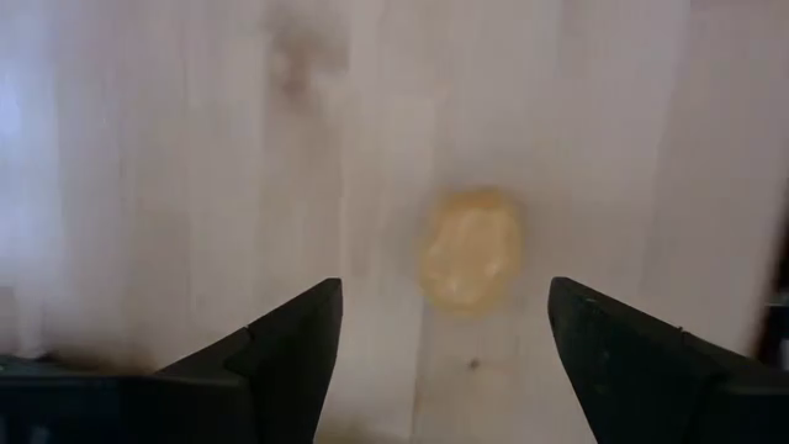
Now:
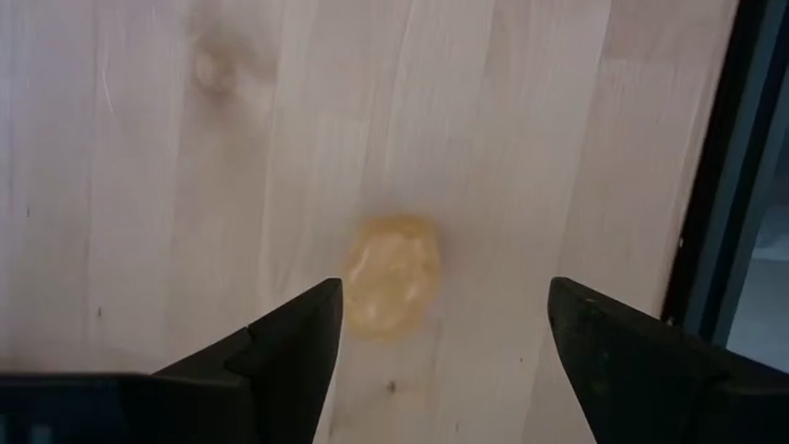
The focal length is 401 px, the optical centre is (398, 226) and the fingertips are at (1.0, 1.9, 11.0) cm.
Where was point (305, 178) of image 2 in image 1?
[378, 161]
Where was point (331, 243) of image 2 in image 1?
[408, 222]
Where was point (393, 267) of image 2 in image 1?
[472, 242]
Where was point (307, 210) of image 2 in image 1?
[383, 191]
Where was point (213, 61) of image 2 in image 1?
[288, 57]
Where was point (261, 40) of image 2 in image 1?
[331, 32]
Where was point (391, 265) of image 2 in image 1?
[470, 240]
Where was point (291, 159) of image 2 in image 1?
[365, 143]
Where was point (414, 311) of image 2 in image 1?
[496, 285]
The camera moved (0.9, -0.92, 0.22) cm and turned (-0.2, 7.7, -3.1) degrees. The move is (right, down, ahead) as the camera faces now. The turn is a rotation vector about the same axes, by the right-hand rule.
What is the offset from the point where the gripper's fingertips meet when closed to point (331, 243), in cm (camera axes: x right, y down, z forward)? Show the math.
Same point in image 1: (408, 222)
Lens distortion: small
Corrected for the turn = (408, 222) rotated by (0.2, -7.7, 3.1) degrees = (354, 220)
Shift in x = 354 - 331 = 23 px
Pixels from centre = 354 - 398 = -44 px
Depth = (focal length * move right - pixels from centre * move ahead) / shift = (401 * 0.9 - (-44) * 0.22) / 23 = (360.9 - (-9.68)) / 23 = 370.58 / 23 = 16.1 cm
Right of the camera = (x - centre x) * depth / focal length = (331 - 398) * 16.1 / 401 = -2.7 cm
Down from the camera = (y - centre y) * depth / focal length = (243 - 226) * 16.1 / 401 = 0.7 cm
From the fingertips = (right, down, depth) - fingertips = (-2.7, 0.7, 16.1) - (1.0, 1.9, 11.0) = (-3.7, -1.2, 5.1) cm
Between the fingers? no
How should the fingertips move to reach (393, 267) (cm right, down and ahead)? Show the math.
Same point in image 1: (472, 242)
Lens distortion: small
Corrected for the turn = (472, 242) rotated by (0.2, -7.7, 3.1) degrees = (416, 243)
Shift in y = 243 - 267 = -24 px
Pixels from centre = 243 - 226 = 17 px
Depth = (focal length * move down - pixels from centre * move ahead) / shift = (401 * (-0.92) - 17 * 0.22) / (-24) = (-368.92 - 3.74) / (-24) = -372.66 / (-24) = 15.5 cm
Right of the camera = (x - centre x) * depth / focal length = (393 - 398) * 15.5 / 401 = -0.2 cm
Down from the camera = (y - centre y) * depth / focal length = (267 - 226) * 15.5 / 401 = 1.6 cm
From the fingertips = (right, down, depth) - fingertips = (-0.2, 1.6, 15.5) - (1.0, 1.9, 11.0) = (-1.2, -0.3, 4.5) cm
Between the fingers? no
